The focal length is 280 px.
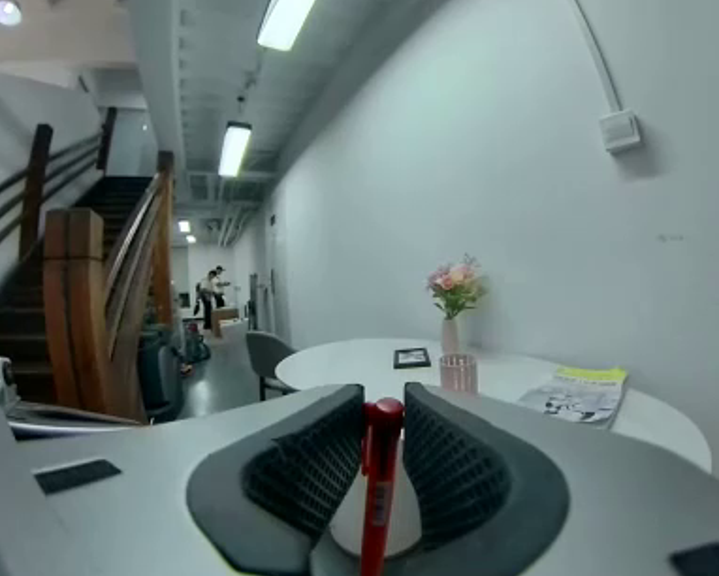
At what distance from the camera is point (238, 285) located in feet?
15.60

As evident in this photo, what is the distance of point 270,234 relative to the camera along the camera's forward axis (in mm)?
3842

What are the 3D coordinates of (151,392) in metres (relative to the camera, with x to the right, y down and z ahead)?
(-1.666, 0.880, 2.020)

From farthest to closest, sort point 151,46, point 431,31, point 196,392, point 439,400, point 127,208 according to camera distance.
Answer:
point 127,208, point 196,392, point 151,46, point 431,31, point 439,400

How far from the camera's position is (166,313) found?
2.75 m

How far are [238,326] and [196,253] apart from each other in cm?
142.9

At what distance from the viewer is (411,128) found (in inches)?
47.21

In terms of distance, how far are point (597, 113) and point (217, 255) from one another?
505.7 centimetres

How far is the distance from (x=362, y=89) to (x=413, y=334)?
150.9 centimetres

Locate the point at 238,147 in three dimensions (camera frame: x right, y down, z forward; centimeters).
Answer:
(-120.3, -132.5, 245.6)

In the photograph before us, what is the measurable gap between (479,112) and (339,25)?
1345 mm

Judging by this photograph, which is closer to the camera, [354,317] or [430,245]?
[430,245]

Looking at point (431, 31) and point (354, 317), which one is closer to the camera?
point (431, 31)

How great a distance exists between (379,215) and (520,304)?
2.967 feet

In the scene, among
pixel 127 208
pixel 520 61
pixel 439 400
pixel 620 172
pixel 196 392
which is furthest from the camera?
pixel 127 208

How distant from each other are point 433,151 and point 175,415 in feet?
9.56

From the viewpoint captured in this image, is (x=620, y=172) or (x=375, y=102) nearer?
(x=620, y=172)

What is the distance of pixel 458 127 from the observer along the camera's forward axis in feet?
3.15

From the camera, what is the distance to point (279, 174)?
3332 mm

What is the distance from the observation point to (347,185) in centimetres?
181.0

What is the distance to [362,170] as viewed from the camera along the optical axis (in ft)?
5.32

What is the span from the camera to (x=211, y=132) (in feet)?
8.82

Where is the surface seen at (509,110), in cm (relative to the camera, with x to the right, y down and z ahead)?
(49.9, -58.4, 76.0)
